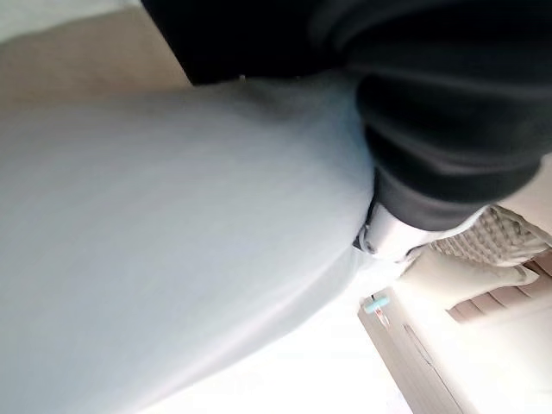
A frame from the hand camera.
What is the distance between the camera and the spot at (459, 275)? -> approximately 103.1 cm
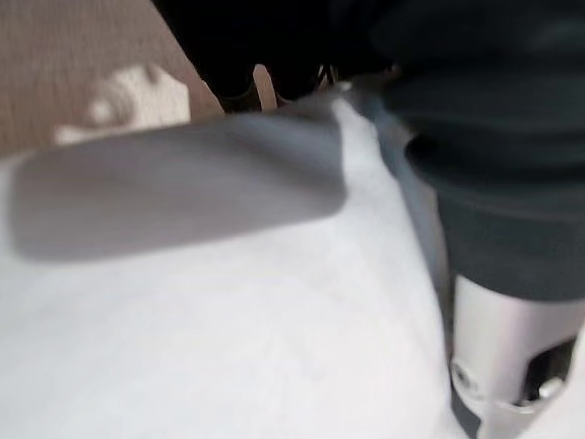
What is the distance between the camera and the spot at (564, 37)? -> approximately 9.7 cm
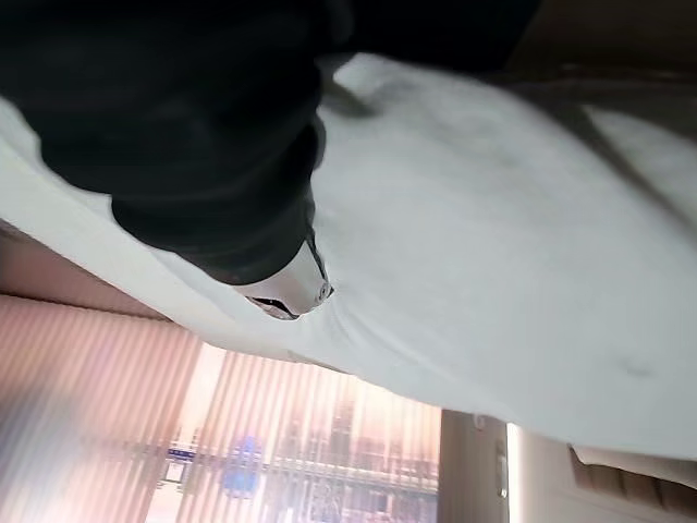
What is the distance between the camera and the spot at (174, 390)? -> approximately 198.2 cm
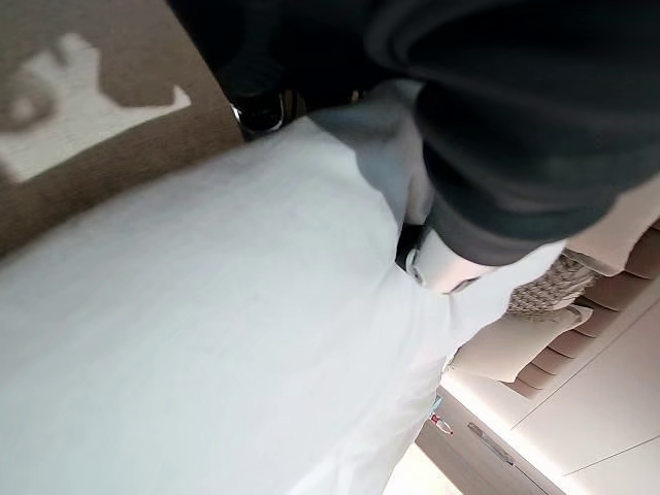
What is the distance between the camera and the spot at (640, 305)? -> approximately 95.0 cm
